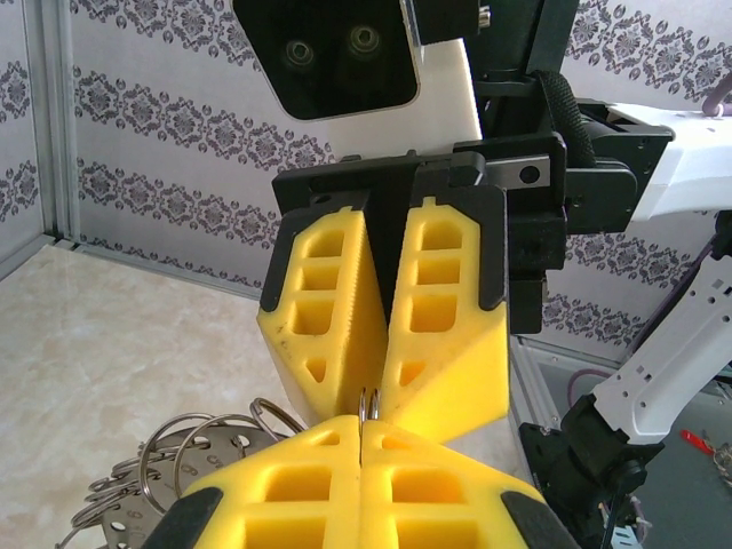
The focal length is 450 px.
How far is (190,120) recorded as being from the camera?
2.109ft

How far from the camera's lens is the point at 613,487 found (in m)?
0.470

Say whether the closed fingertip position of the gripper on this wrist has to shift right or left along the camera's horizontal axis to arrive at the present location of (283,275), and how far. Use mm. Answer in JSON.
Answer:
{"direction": "left", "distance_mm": 21}

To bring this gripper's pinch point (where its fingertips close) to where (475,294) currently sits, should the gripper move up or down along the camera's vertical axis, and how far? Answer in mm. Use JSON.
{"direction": "up", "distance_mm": 31}

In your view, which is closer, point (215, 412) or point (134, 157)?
point (215, 412)

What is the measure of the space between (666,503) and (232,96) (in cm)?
80.1

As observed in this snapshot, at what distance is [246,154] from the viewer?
666 millimetres

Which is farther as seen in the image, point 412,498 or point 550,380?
point 550,380

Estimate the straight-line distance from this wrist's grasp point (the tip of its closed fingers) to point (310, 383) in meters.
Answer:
0.017

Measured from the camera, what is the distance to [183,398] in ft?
1.670

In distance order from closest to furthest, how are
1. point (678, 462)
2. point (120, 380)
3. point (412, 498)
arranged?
point (412, 498)
point (120, 380)
point (678, 462)

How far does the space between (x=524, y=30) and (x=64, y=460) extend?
1.627 ft

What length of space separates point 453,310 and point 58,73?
28.19 inches

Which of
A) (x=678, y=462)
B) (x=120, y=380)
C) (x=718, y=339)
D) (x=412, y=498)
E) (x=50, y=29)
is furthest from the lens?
(x=678, y=462)

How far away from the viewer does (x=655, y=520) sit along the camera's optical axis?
55.8 centimetres

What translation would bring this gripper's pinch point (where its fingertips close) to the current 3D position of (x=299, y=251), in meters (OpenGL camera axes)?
(-0.017, 0.042, -0.032)

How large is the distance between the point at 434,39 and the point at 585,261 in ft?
2.335

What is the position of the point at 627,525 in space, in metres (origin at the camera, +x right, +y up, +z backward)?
(0.328, -0.302, -0.542)

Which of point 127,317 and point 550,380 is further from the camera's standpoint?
point 550,380

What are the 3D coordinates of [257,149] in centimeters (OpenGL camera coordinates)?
(-14.8, 19.0, -66.1)

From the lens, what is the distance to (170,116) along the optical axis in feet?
2.099

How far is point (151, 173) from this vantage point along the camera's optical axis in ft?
2.252

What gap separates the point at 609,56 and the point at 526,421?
0.503 m

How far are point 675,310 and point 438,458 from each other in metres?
0.446

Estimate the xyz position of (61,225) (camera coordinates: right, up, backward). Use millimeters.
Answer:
(-475, 84, -712)

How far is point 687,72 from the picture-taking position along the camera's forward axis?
1.907 ft

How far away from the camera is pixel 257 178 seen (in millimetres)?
685
